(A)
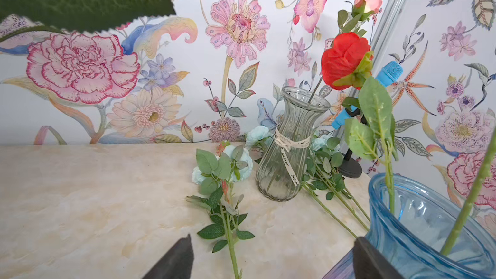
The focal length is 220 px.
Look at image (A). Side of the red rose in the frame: right.
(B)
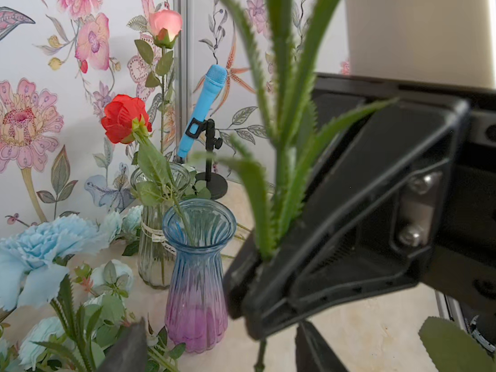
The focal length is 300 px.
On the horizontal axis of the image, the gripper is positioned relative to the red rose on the right.
